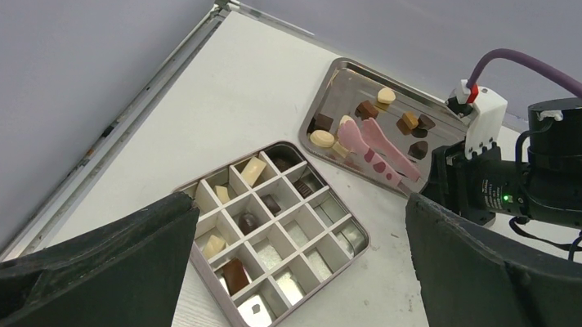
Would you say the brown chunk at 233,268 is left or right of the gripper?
left
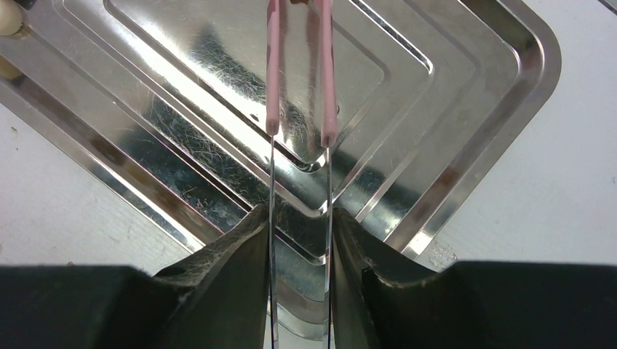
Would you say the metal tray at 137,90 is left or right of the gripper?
left
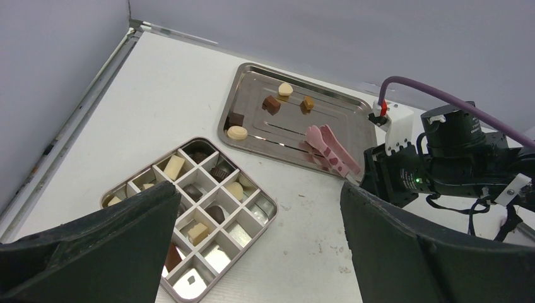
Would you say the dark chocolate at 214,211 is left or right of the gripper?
left
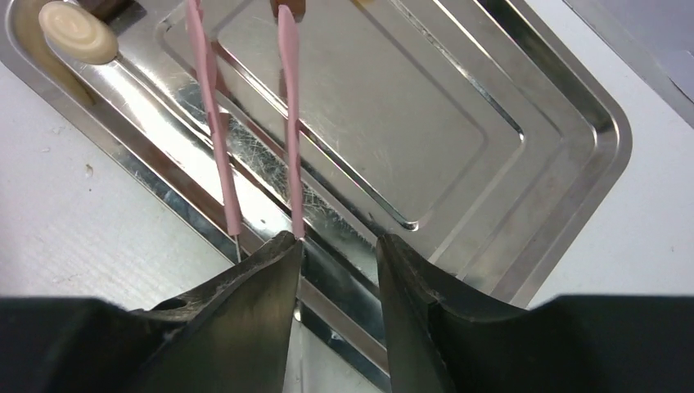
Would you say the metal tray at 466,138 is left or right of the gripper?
right
